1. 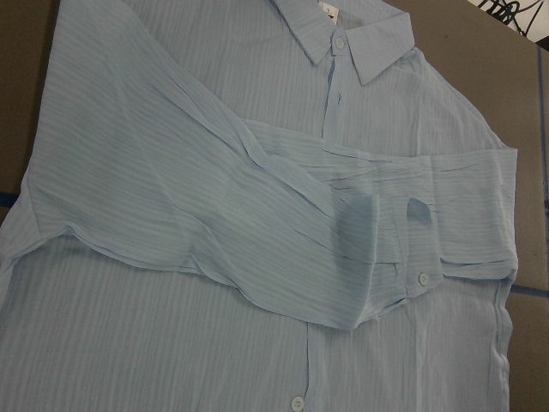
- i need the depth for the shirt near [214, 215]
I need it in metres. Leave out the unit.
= 0.342
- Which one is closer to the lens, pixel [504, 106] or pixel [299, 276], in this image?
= pixel [299, 276]
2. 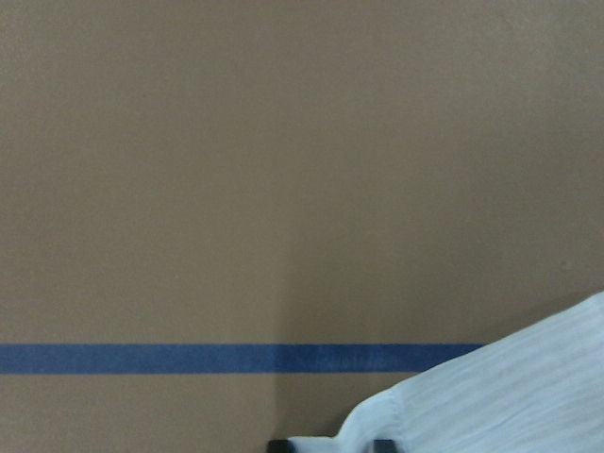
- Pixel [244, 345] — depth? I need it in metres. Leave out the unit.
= 0.148
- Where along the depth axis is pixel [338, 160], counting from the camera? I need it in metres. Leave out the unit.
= 0.152
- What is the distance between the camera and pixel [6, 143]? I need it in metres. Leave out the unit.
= 0.143
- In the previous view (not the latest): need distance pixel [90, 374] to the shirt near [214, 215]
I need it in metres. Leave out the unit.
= 0.150
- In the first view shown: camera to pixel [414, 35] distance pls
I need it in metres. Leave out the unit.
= 0.509
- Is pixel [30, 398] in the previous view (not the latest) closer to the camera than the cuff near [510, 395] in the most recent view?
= no
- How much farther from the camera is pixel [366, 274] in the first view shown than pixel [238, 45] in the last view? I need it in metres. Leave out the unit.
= 0.252
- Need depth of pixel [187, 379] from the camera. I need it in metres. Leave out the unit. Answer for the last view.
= 0.146
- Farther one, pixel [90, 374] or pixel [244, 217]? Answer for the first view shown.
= pixel [244, 217]
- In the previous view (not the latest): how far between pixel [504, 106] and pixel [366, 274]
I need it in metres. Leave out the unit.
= 0.367
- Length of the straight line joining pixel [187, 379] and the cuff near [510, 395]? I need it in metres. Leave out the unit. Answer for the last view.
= 0.112
